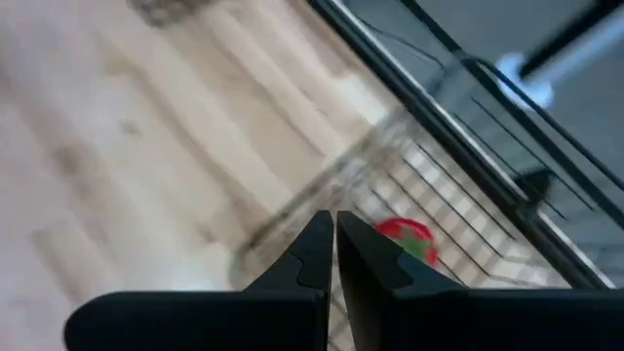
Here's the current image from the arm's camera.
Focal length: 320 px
Measured from the camera, the red pepper at pixel [409, 237] is 28.0 cm away.
The distance of the red pepper at pixel [409, 237] from the spot at pixel [255, 163] is about 17.5 cm.
Along the camera's viewing axis, the spot at pixel [415, 223] is 29.6 cm out.
The distance separating the spot at pixel [148, 156] and the spot at pixel [415, 223] is roughly 27.8 cm.
The range from the camera to the spot at pixel [148, 156] is 33.3 cm.
Looking through the camera, the spot at pixel [88, 245] is about 29.8 cm away.
Of the spot at pixel [107, 164] and the spot at pixel [118, 17], the camera is closer to the spot at pixel [107, 164].
A straight line from the spot at pixel [88, 245] to the spot at pixel [232, 279] would be 13.9 cm long.
